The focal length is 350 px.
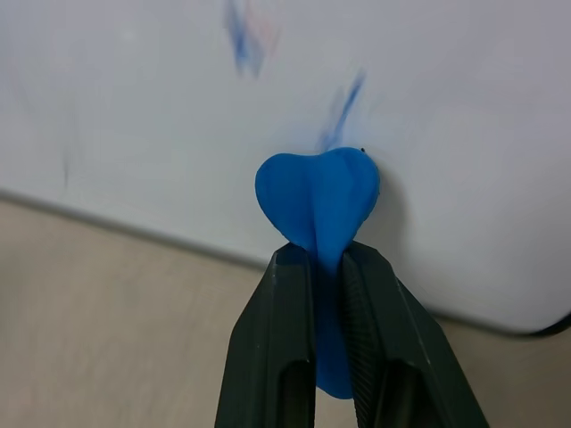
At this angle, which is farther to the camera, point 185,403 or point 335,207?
point 185,403

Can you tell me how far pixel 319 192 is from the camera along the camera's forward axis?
3.60 inches

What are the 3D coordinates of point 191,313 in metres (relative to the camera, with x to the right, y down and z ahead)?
(-0.035, 0.039, 0.137)

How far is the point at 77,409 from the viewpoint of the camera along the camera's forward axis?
127 millimetres

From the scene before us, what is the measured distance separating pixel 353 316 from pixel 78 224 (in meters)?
0.126

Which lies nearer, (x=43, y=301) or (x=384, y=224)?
(x=384, y=224)

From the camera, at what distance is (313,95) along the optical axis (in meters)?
0.084

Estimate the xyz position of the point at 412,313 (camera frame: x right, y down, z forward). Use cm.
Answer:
(2.5, 1.9, 6.7)

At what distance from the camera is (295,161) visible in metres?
0.096

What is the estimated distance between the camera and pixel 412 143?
0.284ft

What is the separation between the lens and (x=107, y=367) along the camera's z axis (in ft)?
0.432

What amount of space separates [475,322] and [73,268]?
156 mm

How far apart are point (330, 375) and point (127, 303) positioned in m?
0.089

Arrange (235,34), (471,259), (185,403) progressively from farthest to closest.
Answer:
(185,403)
(471,259)
(235,34)

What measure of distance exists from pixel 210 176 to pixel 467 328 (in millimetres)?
106

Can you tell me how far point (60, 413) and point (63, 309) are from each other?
1.46 inches

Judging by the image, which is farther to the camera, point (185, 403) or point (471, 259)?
point (185, 403)

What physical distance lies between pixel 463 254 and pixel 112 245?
13.1cm

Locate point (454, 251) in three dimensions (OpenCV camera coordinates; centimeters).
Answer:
(5.0, 1.1, 10.0)

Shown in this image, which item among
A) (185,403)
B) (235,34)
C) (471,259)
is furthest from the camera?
(185,403)

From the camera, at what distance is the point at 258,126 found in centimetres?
9.2

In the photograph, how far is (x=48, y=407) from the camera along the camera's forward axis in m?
0.127

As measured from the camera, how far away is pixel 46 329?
5.40 inches
